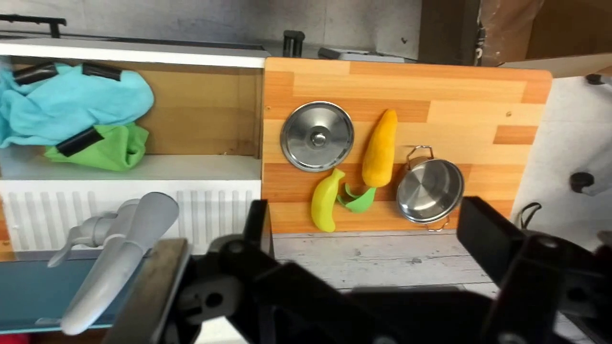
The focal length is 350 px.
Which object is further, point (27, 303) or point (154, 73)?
point (154, 73)

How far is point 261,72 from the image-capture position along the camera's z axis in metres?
0.49

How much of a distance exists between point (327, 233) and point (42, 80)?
1.424ft

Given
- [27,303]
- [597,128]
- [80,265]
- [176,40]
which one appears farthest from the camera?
[597,128]

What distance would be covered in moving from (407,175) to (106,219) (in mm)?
411

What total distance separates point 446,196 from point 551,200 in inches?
41.45

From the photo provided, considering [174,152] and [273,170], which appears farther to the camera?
[174,152]

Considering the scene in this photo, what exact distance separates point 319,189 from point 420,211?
0.14 m

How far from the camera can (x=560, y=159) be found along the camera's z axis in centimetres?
121.1

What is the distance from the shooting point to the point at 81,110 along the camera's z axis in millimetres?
482

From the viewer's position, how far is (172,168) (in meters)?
0.51

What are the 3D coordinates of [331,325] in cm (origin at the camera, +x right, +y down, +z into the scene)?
(0.5, 3.2, 7.3)

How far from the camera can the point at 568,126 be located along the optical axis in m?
1.16

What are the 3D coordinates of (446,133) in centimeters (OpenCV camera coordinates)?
(19.6, -5.6, 49.1)

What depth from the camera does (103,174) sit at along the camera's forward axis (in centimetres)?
48.4

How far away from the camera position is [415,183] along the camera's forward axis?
480 mm

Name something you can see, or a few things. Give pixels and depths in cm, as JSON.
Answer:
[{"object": "wooden counter", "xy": [478, 109], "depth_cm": 48.2}, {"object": "silver pot", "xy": [430, 188], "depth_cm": 48.6}, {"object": "round metal lid", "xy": [317, 137], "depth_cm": 46.6}, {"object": "carrot", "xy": [379, 147], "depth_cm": 45.4}, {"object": "banana", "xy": [325, 203], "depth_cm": 47.9}]

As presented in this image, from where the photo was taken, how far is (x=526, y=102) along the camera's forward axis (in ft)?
1.59
